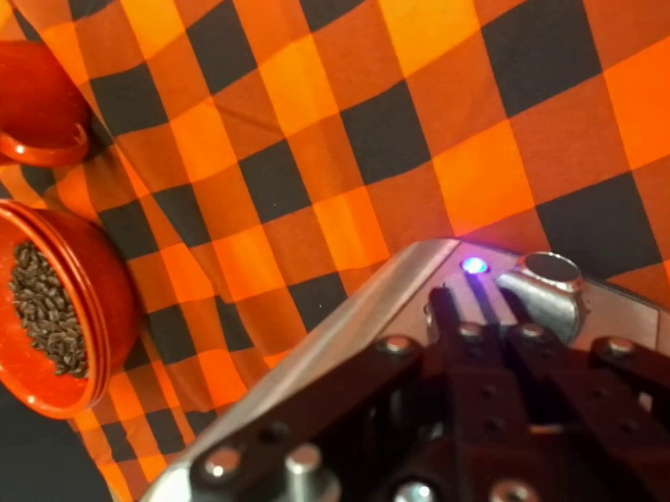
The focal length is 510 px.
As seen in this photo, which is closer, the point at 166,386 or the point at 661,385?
the point at 661,385

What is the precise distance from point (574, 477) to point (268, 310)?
258mm

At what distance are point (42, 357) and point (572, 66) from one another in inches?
17.31

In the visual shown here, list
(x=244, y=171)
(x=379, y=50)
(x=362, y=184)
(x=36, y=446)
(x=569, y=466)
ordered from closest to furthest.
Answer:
1. (x=569, y=466)
2. (x=379, y=50)
3. (x=362, y=184)
4. (x=244, y=171)
5. (x=36, y=446)

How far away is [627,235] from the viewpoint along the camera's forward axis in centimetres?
20.5

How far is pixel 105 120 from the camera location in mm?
338

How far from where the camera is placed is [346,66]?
0.254m

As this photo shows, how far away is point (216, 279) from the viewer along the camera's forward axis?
1.101 ft

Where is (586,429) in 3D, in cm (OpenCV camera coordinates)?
(4.5, 3.2, 8.9)

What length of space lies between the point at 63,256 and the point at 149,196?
66mm

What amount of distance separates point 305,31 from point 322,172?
0.071 m

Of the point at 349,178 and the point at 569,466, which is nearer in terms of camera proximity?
the point at 569,466

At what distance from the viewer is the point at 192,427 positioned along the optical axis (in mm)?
404

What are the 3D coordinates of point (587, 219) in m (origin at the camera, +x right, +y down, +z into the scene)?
(0.108, -0.013, 0.212)

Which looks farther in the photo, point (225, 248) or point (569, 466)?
point (225, 248)

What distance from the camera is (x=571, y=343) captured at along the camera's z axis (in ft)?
0.535

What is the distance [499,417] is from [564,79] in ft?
0.535

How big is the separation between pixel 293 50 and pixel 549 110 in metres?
0.134

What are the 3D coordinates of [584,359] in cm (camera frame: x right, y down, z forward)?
(6.2, 2.7, 12.3)

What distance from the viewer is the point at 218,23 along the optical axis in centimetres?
29.0

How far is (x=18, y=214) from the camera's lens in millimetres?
351

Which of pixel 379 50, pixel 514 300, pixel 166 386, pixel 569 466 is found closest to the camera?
pixel 569 466

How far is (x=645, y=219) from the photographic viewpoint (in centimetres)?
20.0
